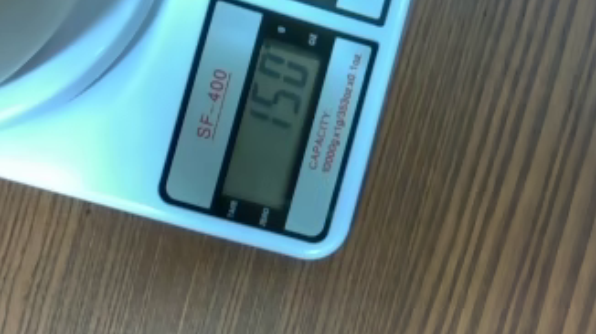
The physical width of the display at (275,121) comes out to 20 millimetres.
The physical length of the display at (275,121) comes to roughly 51 millimetres.
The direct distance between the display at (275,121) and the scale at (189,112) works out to 27 millimetres.
